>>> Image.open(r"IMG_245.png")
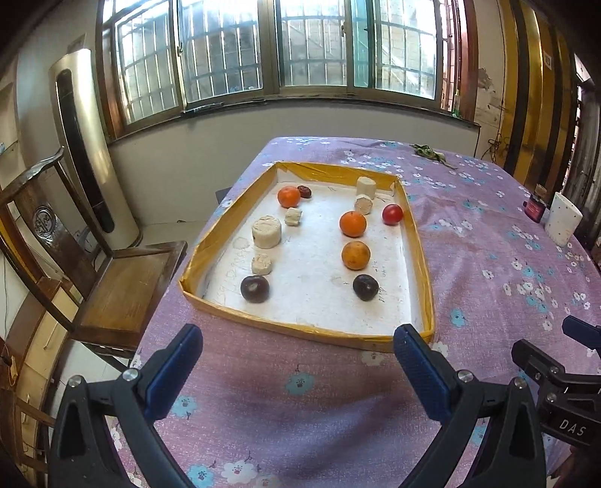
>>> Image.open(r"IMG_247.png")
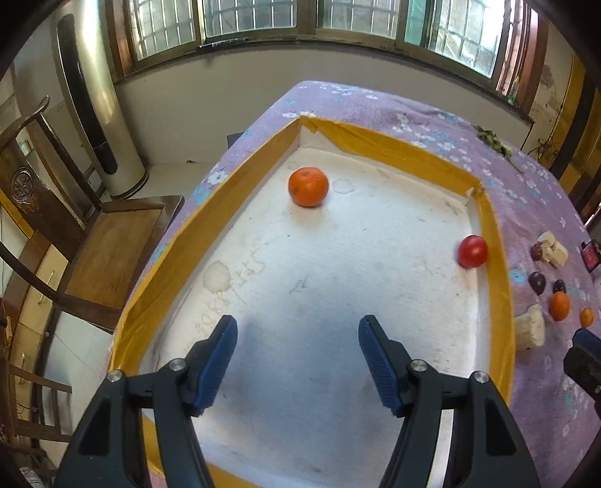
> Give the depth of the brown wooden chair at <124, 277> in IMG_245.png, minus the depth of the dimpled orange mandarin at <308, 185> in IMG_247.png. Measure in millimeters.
454 mm
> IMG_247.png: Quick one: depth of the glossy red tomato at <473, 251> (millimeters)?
roughly 157 mm
